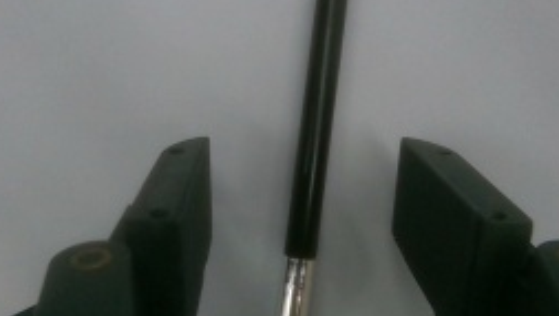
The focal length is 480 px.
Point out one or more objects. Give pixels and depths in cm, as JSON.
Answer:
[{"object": "thin brush", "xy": [323, 76], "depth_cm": 11.9}]

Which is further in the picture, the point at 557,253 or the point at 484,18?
the point at 484,18

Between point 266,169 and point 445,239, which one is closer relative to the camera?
point 445,239

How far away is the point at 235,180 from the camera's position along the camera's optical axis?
123 mm

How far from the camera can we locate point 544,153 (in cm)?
12.2

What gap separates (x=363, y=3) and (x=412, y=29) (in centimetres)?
1.4

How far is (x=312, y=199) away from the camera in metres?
0.118

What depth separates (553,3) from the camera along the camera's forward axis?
0.401 feet

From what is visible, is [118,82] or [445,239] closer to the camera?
[445,239]

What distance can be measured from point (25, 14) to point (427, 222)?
113 millimetres

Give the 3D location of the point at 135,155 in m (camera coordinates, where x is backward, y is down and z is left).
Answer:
(-0.124, -0.001, 0.037)

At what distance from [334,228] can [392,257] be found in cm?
1.6

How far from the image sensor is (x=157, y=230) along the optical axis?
0.069m

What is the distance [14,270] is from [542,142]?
13.9 centimetres

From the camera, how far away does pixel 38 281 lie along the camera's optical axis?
0.124m

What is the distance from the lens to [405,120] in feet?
0.402

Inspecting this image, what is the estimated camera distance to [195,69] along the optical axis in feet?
0.406

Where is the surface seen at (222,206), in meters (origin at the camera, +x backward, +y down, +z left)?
(-0.123, 0.012, 0.015)
